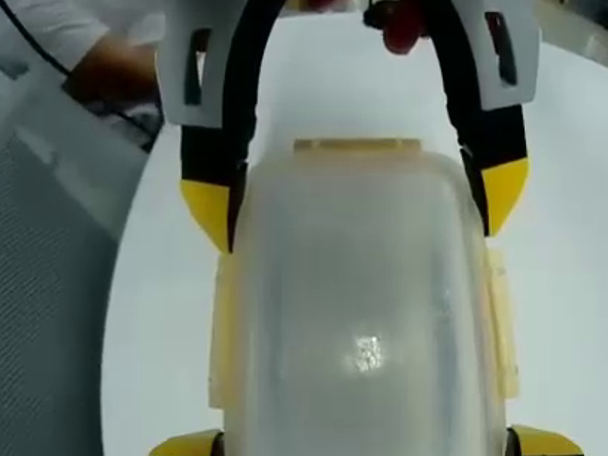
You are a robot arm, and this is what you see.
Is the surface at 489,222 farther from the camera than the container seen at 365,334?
no
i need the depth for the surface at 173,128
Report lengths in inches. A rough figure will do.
The depth is 12 in.
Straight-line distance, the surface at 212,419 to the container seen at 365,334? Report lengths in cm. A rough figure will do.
approx 11 cm
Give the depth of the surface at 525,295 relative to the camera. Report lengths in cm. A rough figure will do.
Depth: 17 cm.
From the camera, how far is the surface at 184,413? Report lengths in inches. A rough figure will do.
Its depth is about 7 in.
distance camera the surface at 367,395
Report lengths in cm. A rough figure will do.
13 cm, roughly.
